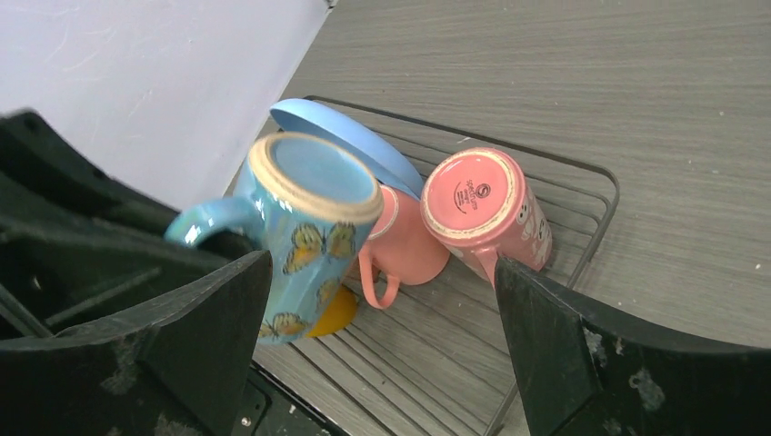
- The blue mug @ (304, 206) is where the salmon mug @ (480, 209) has to end up. Which way does it move, left or right?
- left
- For the salmon mug @ (480, 209), the stationary target, which direction must the light blue plate @ (304, 115) be moved horizontally in the image?
- right
- Would a robot that picked up the salmon mug @ (480, 209) and carried it to the blue mug @ (304, 206) need to move it farther from the camera or closer to the camera?
- closer
- The blue mug @ (304, 206) is fixed in place. Closer to the camera or farther from it: which way does the light blue plate @ (304, 115) have to go to reach it?
- closer
